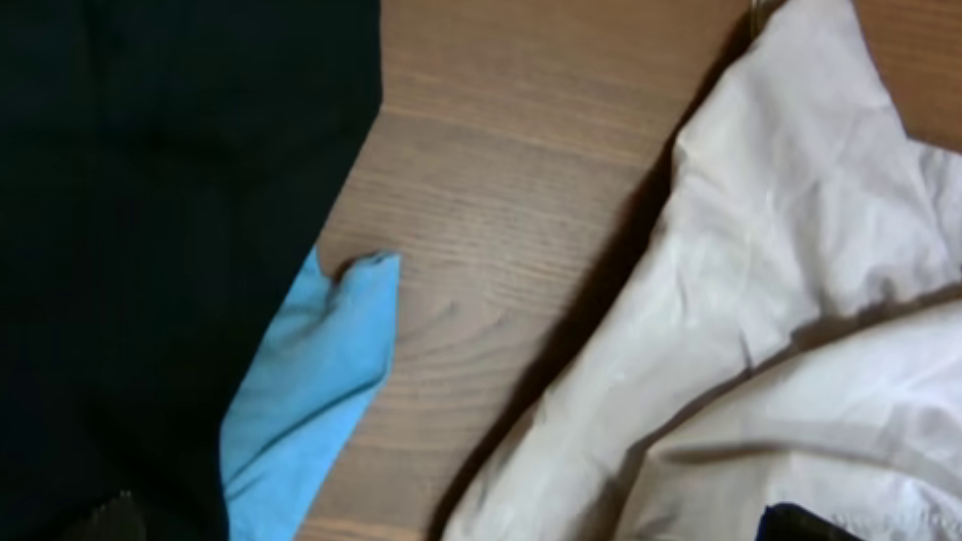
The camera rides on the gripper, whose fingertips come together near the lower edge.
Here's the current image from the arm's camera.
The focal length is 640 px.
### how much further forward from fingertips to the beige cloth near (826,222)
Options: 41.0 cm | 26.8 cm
26.8 cm

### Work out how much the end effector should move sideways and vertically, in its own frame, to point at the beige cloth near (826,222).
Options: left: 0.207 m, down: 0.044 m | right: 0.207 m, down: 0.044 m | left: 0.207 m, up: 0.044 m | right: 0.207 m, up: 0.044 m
right: 0.207 m, down: 0.044 m

